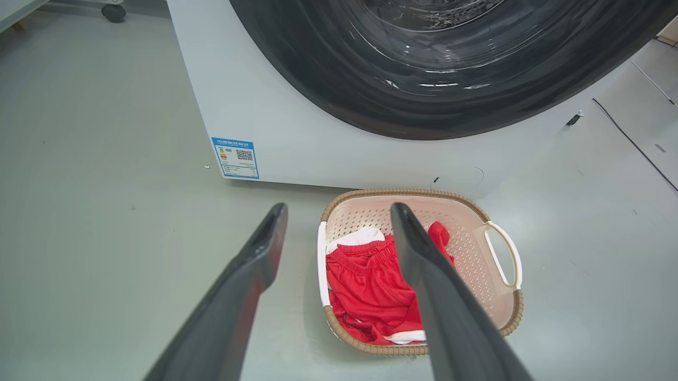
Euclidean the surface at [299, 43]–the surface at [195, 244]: 0.39m
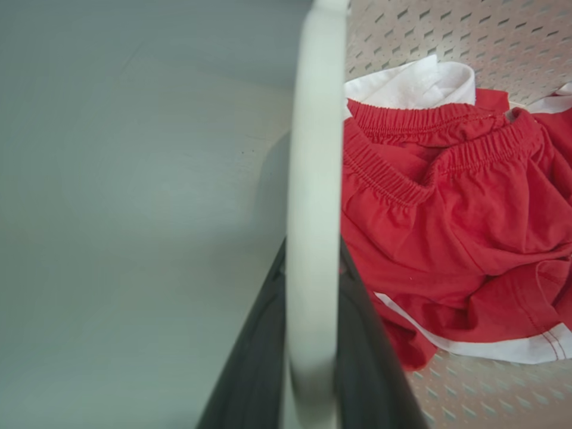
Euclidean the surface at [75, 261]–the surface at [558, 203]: 0.33m
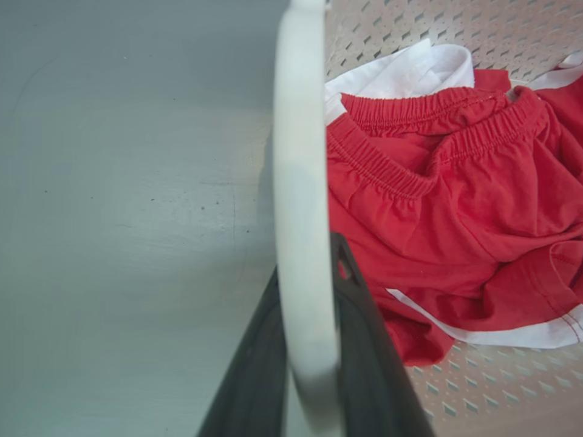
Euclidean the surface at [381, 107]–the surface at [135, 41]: 0.17m
